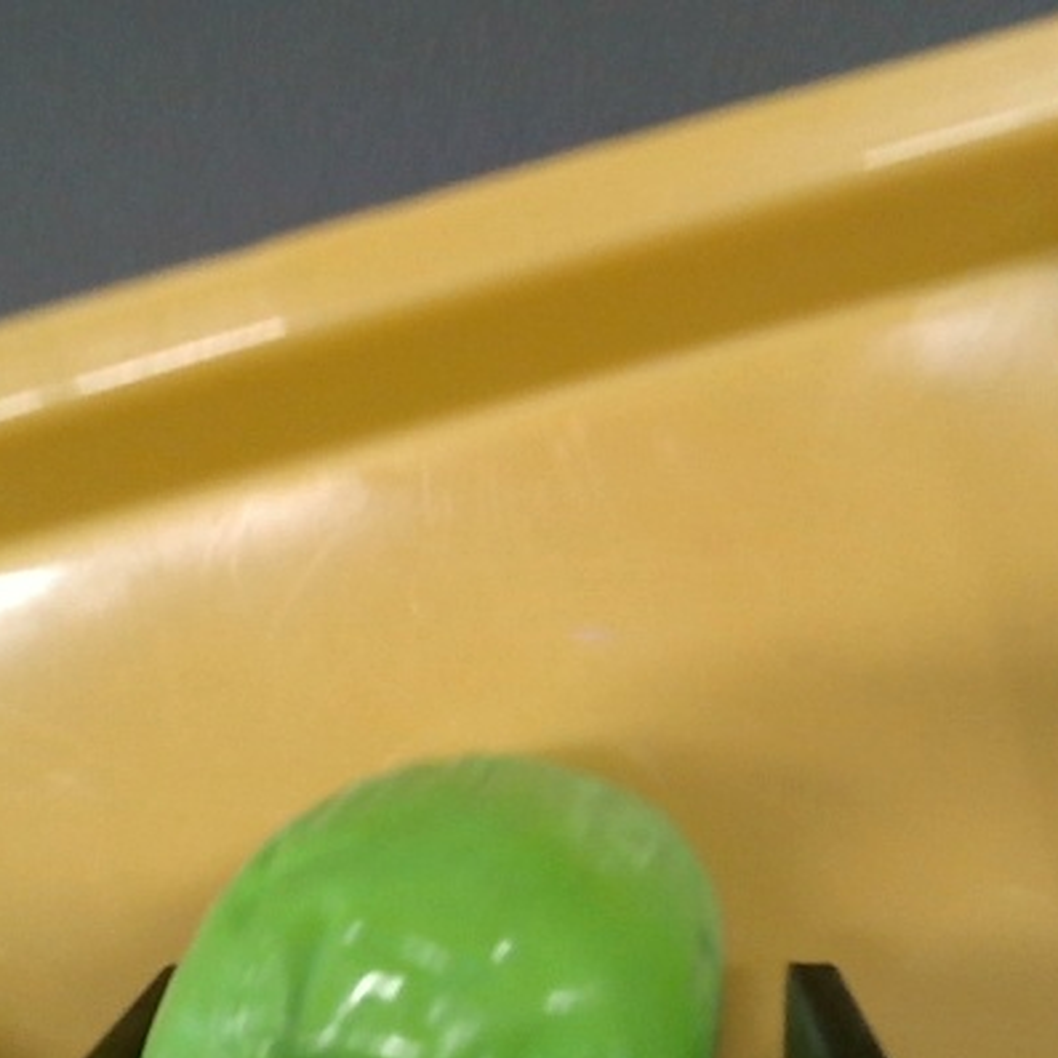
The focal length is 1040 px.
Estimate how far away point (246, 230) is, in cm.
17.1
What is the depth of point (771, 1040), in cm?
17.0
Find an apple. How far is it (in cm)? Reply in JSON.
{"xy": [433, 1038], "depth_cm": 10.7}
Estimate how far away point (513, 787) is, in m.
0.129
